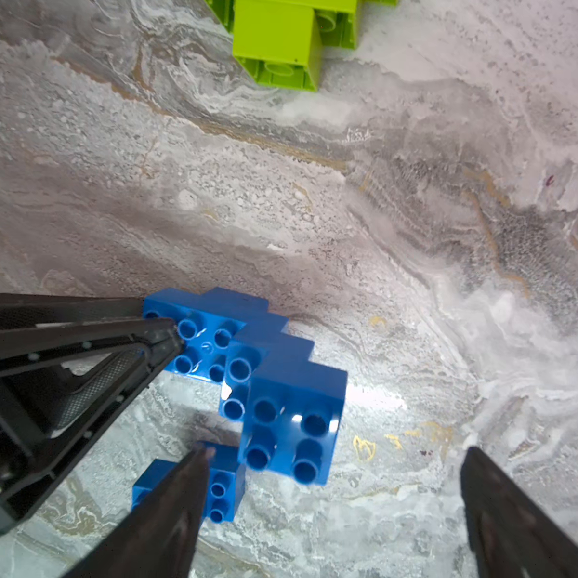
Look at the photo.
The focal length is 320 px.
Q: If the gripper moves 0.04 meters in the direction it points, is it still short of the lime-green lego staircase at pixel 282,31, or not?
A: yep
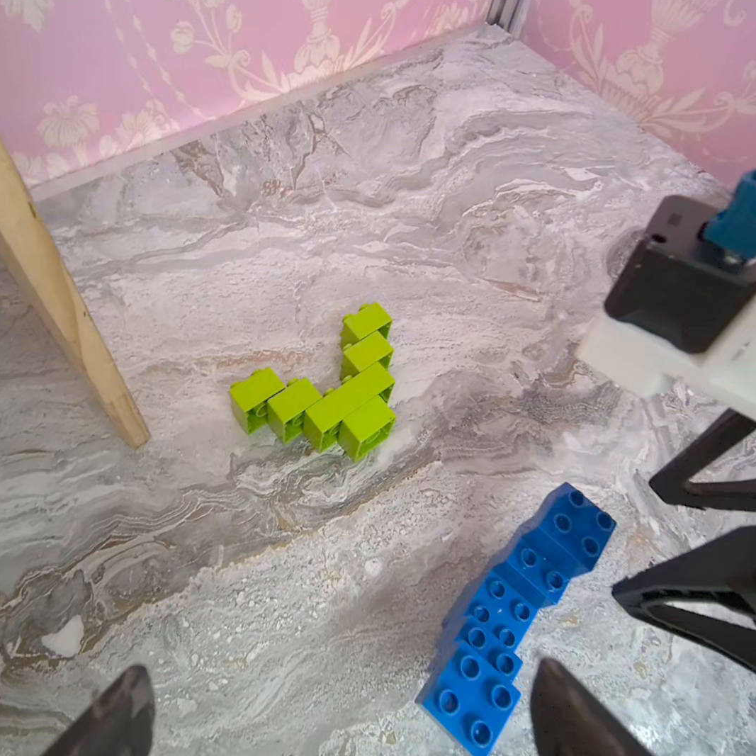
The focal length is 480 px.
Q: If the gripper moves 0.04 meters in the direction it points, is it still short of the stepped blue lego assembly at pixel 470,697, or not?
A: yep
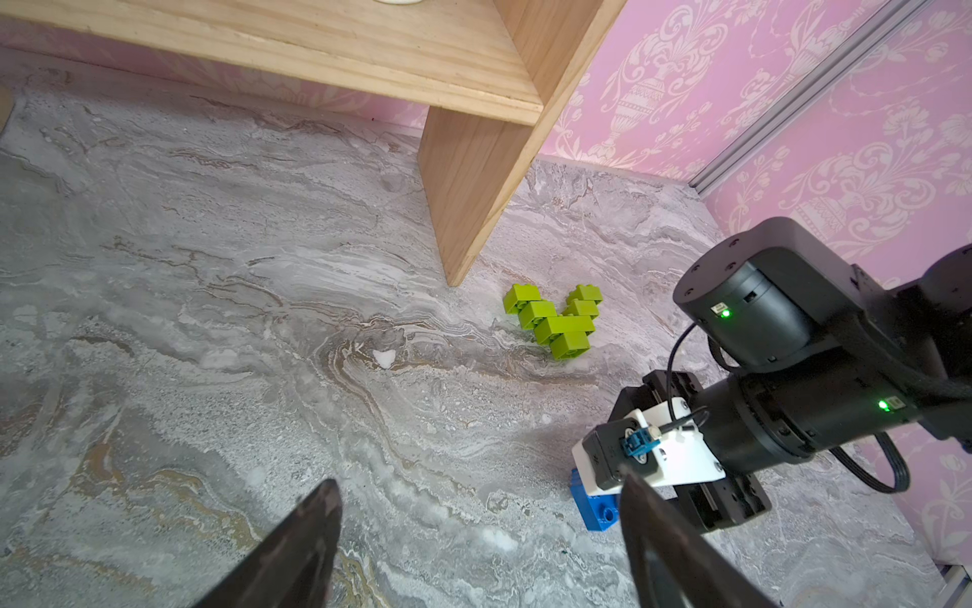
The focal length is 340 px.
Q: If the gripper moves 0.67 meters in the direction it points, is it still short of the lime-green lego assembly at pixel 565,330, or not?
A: nope
